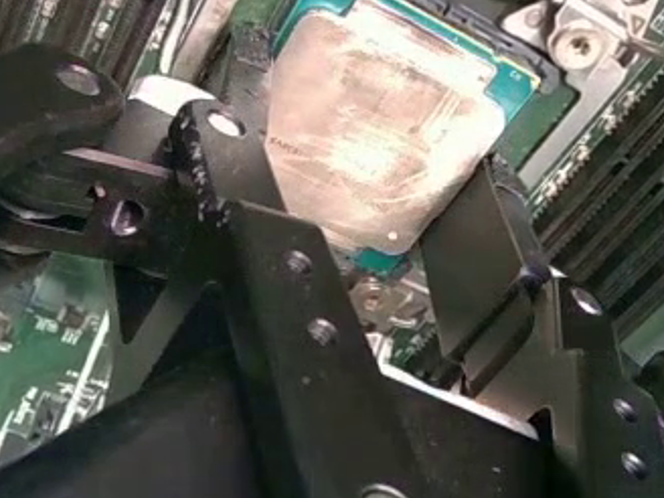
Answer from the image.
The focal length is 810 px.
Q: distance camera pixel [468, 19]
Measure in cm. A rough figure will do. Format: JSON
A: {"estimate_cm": 14}
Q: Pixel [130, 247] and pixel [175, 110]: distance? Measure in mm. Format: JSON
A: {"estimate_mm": 25}
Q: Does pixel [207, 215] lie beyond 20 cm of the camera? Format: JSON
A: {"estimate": false}
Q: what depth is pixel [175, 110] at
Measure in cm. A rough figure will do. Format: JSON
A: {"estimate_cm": 12}
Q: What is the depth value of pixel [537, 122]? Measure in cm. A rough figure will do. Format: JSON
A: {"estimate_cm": 16}
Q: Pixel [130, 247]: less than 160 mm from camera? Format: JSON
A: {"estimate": true}
